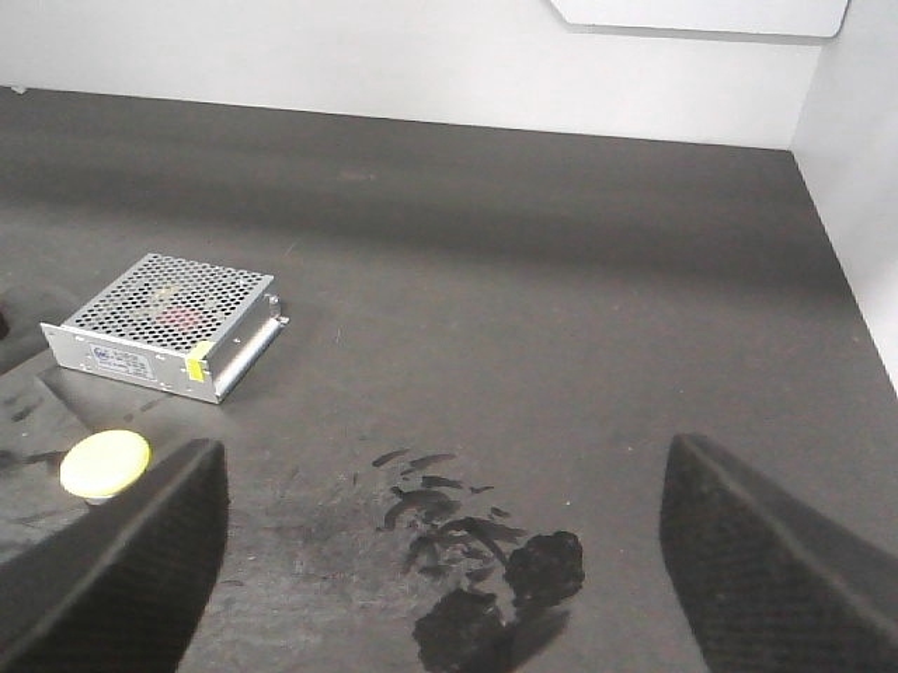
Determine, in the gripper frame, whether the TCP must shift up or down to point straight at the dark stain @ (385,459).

down

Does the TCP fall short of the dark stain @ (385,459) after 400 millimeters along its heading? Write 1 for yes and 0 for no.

0

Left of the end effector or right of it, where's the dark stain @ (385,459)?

left

